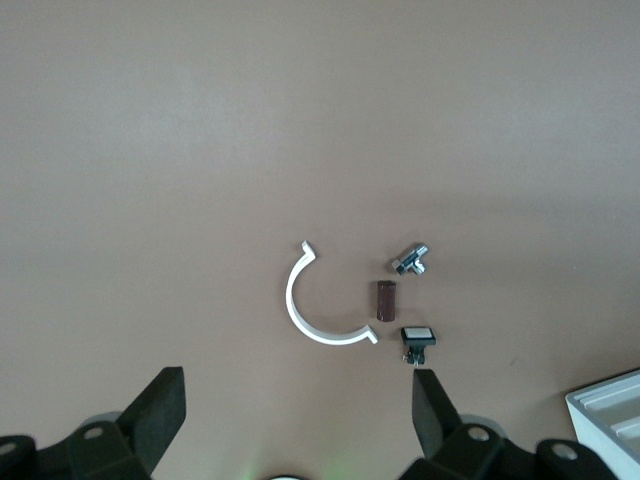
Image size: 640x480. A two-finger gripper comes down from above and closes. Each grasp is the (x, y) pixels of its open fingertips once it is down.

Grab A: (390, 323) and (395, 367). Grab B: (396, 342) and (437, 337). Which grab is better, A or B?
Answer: B

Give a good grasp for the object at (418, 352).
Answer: [[397, 343], [437, 339]]

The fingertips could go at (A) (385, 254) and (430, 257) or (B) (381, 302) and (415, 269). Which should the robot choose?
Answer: A

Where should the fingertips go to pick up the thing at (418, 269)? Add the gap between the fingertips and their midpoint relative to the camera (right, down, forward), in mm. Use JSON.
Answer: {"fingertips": [[403, 246], [421, 276]], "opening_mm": 58, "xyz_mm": [141, 27, 614]}

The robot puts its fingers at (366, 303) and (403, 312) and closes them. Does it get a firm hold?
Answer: Yes

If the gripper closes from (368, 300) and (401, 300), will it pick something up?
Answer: Yes

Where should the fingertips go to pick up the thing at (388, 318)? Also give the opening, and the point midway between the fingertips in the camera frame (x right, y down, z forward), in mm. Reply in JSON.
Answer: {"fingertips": [[370, 299], [399, 299]], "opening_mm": 48, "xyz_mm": [100, 89, 627]}

